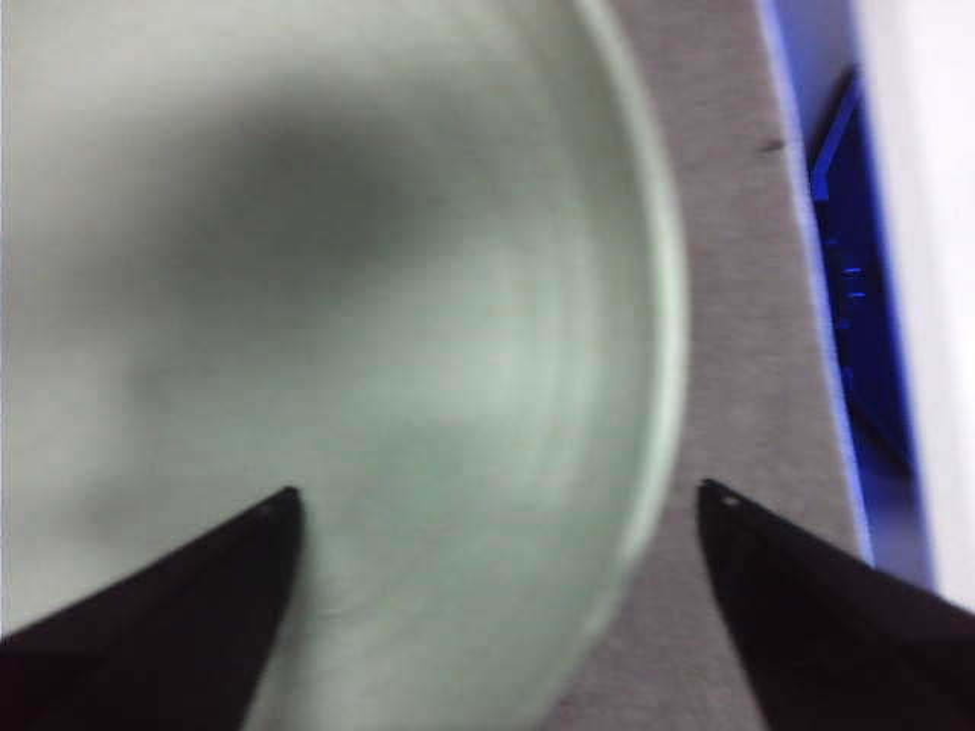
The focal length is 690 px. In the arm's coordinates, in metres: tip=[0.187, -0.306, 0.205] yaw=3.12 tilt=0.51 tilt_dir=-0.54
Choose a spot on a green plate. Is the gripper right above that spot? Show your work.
Green plate: at (343, 250)
Where the gripper would land: (498, 506)
Offset right in the image ≈ -0.034 m
Offset up in the image ≈ 0.049 m
Image right, in the arm's axes = (cos(yaw), sin(yaw)) = (cos(3.12), sin(3.12)) = (-1.000, 0.022)
Image up, in the arm's axes = (-sin(yaw), cos(yaw)) = (-0.022, -1.000)
Move = offset right · image right + offset up · image up = -0.034 · (-1.000, 0.022) + 0.049 · (-0.022, -1.000) = (0.033, -0.050) m
Target = tip + move = (0.187, -0.306) + (0.033, -0.050) = (0.220, -0.356) m
Distance to move = √(0.033² + (-0.050)²) = 0.060 m
Lined up (within 0.02 m)? 0.060 ≥ 0.02, so no
